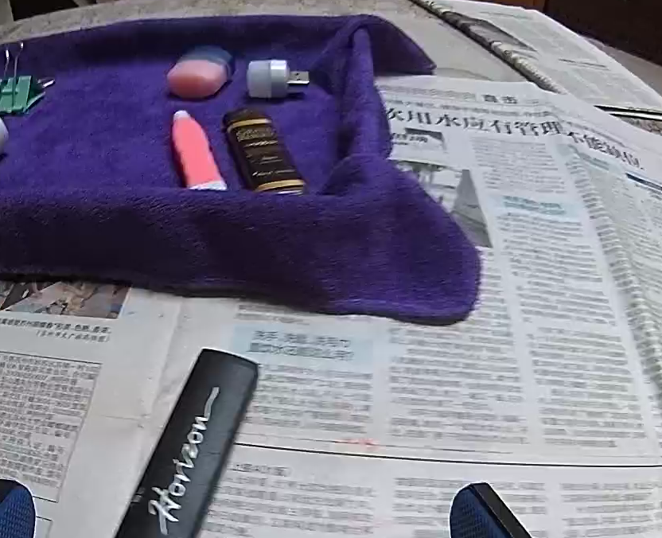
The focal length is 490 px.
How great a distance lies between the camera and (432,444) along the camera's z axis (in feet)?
0.48

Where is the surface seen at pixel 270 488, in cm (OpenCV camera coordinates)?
(-1.6, 6.3, 13.1)

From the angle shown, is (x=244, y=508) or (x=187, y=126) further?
(x=187, y=126)

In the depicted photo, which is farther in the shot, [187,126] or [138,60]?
[138,60]

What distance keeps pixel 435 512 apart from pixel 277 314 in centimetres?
8.7

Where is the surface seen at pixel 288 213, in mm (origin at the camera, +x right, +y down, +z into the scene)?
(-14, -18, 160)

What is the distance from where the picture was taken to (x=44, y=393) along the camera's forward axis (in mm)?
144

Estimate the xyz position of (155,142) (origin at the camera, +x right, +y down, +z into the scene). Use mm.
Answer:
(-90, -70, 242)

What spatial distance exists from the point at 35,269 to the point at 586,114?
0.36 meters

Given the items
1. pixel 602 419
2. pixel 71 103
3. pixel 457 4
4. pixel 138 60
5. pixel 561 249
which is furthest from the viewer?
pixel 457 4

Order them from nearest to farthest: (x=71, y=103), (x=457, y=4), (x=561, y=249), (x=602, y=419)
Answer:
(x=602, y=419)
(x=561, y=249)
(x=71, y=103)
(x=457, y=4)

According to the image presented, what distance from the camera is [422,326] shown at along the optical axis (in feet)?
0.58

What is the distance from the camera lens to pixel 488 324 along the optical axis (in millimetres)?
180

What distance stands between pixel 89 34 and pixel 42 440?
0.992ft

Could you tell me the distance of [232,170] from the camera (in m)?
0.23

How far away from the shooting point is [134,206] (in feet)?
0.52

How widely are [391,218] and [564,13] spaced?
2353 mm

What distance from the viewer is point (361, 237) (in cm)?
16.9

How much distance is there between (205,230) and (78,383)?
6.9cm

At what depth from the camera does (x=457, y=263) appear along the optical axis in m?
0.18

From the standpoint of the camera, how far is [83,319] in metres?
0.17

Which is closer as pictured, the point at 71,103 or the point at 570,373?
the point at 570,373

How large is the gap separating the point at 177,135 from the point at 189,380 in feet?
0.45
